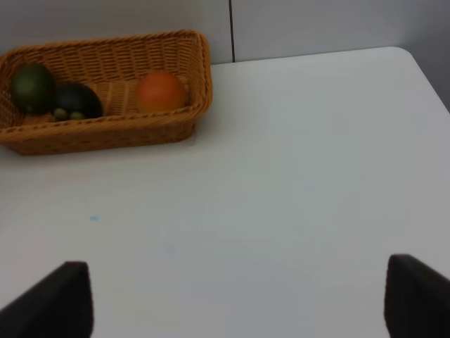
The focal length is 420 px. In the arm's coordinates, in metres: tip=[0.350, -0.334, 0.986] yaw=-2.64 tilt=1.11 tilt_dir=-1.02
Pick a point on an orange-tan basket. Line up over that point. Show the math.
Orange-tan basket: pixel (105, 134)
Going straight down, the gripper lands: below the image
Error right in the image ≈ -0.169 m
Error up in the image ≈ 0.317 m
Image right, in the arm's axes = (cos(yaw), sin(yaw)) = (cos(-2.64), sin(-2.64)) = (-0.877, -0.481)
Image up, in the arm's axes = (-sin(yaw), cos(yaw)) = (0.481, -0.877)
Move = error right × image right + error up × image up = -0.169 × (-0.877, -0.481) + 0.317 × (0.481, -0.877) = (0.301, -0.197) m
New position = tip + move = (0.350, -0.334) + (0.301, -0.197) = (0.651, -0.531) m
Length of the move = √(0.301² + (-0.197)²) = 0.360 m
Already lined up (within 0.02 m)? 0.360 ≥ 0.02, so no
